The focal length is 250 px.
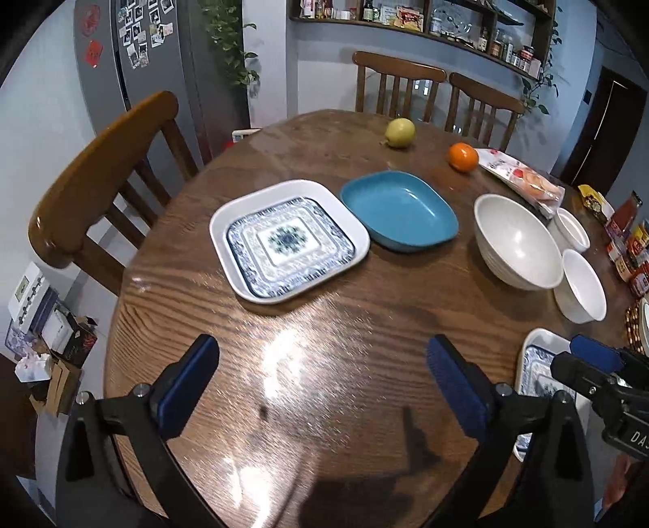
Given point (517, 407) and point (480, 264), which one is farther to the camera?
point (480, 264)

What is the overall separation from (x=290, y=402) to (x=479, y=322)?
0.642ft

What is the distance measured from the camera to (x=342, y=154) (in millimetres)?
389

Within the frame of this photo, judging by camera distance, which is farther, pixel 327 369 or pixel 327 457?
pixel 327 369

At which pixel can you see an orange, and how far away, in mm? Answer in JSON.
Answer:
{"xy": [463, 156], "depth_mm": 361}

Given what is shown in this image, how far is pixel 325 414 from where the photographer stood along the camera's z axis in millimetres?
166

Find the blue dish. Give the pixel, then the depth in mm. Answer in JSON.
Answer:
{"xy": [400, 214], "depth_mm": 299}

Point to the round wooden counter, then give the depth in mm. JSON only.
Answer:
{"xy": [333, 309], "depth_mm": 221}

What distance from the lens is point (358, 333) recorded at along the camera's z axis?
0.684 ft

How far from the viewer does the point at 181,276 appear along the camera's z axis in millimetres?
233

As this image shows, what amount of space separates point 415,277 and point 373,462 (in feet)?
0.59

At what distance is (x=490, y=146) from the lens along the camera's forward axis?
1.09 metres

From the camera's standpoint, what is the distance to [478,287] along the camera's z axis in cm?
24.2

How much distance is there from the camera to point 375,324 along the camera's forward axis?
8.41 inches

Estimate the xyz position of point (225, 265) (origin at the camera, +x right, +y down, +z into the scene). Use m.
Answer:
(-0.095, -0.001, 0.222)

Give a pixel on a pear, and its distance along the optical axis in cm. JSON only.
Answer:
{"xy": [400, 132], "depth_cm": 38.7}

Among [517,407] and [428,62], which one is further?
[428,62]

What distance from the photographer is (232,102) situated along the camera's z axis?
40.26 inches

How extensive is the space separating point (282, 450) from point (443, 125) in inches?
58.16

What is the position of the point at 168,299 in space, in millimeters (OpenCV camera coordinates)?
(-161, 35, 216)

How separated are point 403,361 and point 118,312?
29.7cm
